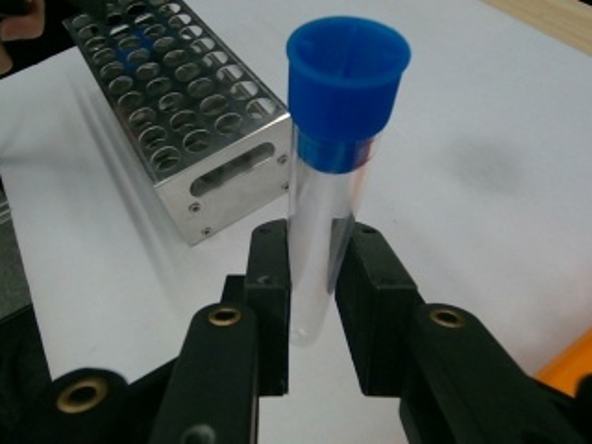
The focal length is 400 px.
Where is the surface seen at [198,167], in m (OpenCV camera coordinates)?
(-0.061, -0.034, 0.247)

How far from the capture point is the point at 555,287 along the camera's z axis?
0.26 meters

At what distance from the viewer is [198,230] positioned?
29.0cm

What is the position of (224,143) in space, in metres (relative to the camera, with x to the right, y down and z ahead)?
(-0.045, -0.049, 0.251)

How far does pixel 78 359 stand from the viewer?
0.849 feet

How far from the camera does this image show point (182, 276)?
0.29m

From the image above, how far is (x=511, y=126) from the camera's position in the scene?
0.33 metres

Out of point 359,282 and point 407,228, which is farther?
point 407,228

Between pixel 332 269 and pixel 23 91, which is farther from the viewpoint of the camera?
pixel 23 91

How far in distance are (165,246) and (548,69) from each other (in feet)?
1.18

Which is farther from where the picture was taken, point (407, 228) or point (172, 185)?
point (407, 228)

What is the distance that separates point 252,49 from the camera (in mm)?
425

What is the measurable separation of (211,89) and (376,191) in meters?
0.14

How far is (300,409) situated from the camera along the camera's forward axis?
232mm

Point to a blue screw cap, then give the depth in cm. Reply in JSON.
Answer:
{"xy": [346, 93], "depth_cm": 5.1}

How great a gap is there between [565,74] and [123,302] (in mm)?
406

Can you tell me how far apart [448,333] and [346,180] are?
0.098ft

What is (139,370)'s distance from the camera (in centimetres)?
25.2
